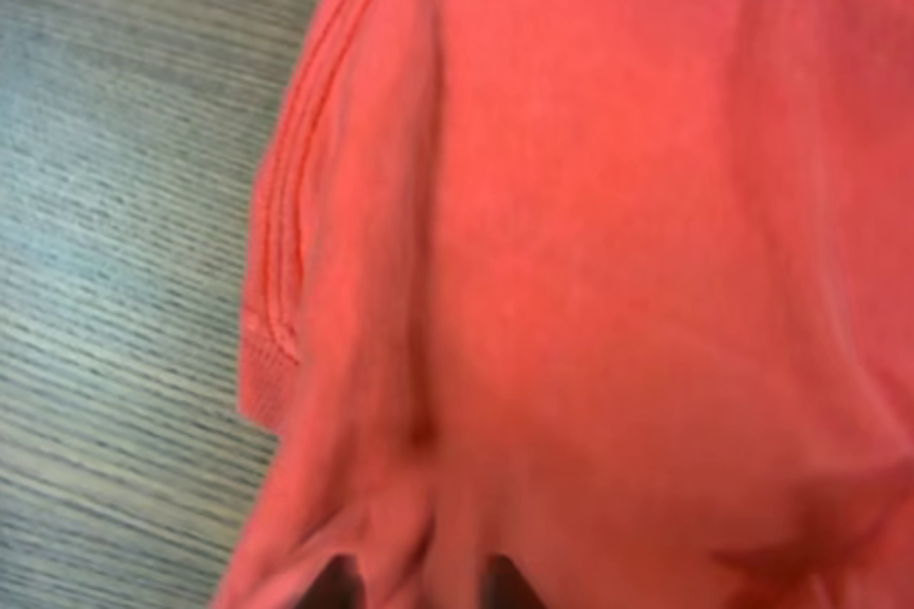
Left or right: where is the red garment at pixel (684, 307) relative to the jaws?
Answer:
To line up with the red garment at pixel (684, 307), the gripper must shift right.
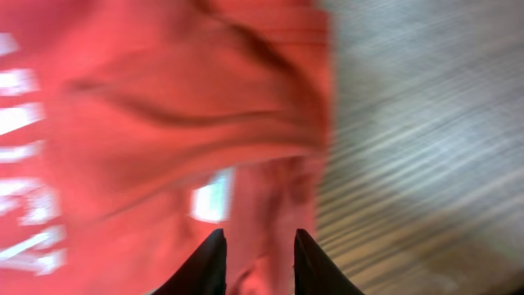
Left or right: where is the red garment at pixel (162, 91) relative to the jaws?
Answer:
To line up with the red garment at pixel (162, 91), the gripper must shift left.
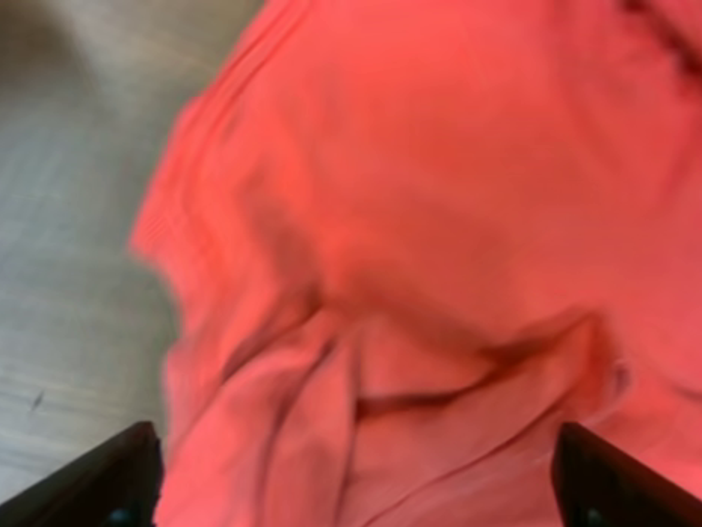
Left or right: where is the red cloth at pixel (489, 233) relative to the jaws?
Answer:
To line up with the red cloth at pixel (489, 233), the gripper must shift right.
